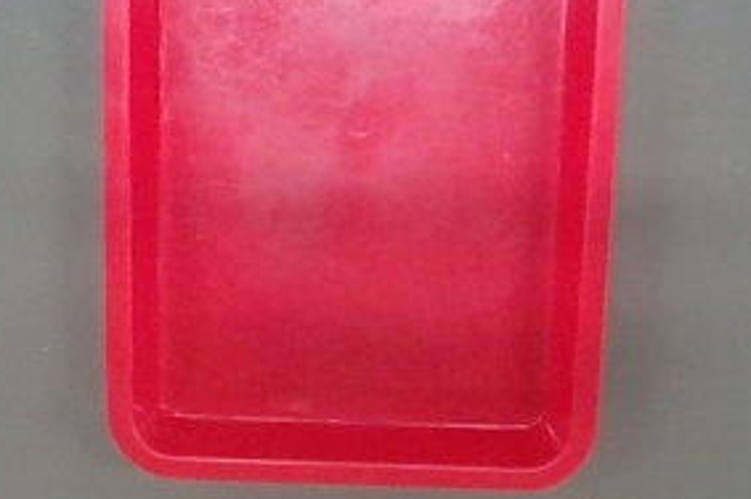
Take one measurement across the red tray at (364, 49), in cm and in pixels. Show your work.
Physical span ~ 26.1 cm
Edge pixels: (107, 163), (611, 174)
Span in pixels = sqrt((611 - 107)**2 + (174 - 163)**2) = 504 px
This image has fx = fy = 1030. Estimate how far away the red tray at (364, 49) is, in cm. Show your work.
Depth = focal length * physical span / span in pixels = 1030 * 26.1 / 504 = 53.3 cm
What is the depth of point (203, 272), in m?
0.572
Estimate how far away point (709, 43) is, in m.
0.549
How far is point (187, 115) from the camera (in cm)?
56.0
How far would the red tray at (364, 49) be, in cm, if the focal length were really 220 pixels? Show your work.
Depth = focal length * physical span / span in pixels = 220 * 26.1 / 504 = 11.4 cm
